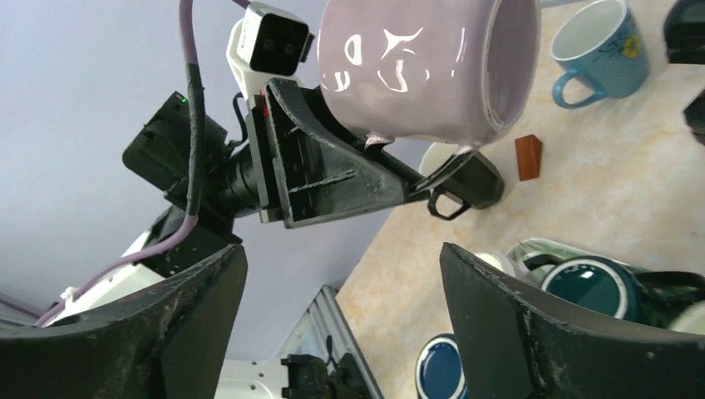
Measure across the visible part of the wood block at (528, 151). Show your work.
Real span ≈ 6.4 cm
Edge pixels: (528, 135), (528, 179)
Apparent span = 179 - 135 = 44 px
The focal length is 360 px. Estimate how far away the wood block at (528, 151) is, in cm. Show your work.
Distance = focal length * real span / apparent span = 360 * 6.4 / 44 = 52.4 cm
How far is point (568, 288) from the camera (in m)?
0.314
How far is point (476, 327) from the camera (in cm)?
11.0
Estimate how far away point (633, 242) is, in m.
0.371
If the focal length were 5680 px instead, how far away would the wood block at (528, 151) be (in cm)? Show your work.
Distance = focal length * real span / apparent span = 5680 * 6.4 / 44 = 826.2 cm
